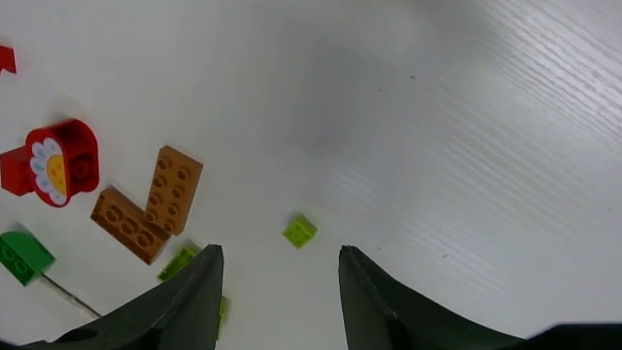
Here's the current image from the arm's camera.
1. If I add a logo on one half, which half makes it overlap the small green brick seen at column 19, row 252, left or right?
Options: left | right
left
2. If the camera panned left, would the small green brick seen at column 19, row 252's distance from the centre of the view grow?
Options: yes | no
no
